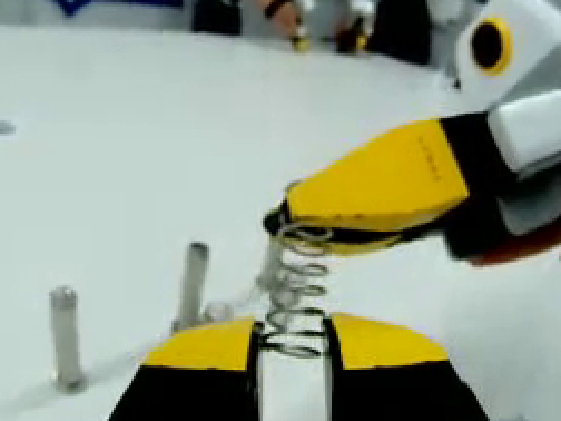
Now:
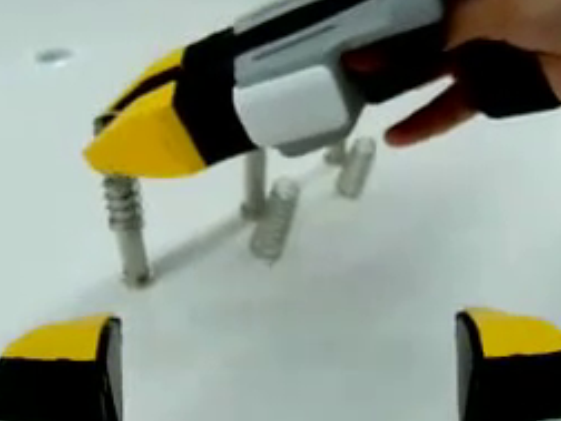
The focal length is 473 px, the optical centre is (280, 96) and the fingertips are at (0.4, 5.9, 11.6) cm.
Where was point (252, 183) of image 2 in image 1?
[187, 301]
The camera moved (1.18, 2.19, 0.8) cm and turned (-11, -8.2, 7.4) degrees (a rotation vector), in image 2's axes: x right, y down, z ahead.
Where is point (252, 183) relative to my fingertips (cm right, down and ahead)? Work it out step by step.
Match in image 1: (187, 301)
Lens distortion: too large to triangulate
Estimated depth ~ 24.2 cm
Right of the camera = (x - centre x) * depth / focal length = (252 - 280) * 24.2 / 473 = -1.4 cm
Down from the camera = (y - centre y) * depth / focal length = (183 - 96) * 24.2 / 473 = 4.5 cm
From the fingertips = (right, down, depth) - fingertips = (-1.4, 4.5, 24.2) - (0.4, 5.9, 11.6) = (-1.8, -1.4, 12.6) cm
If I closed now, would that point be between the fingertips? no
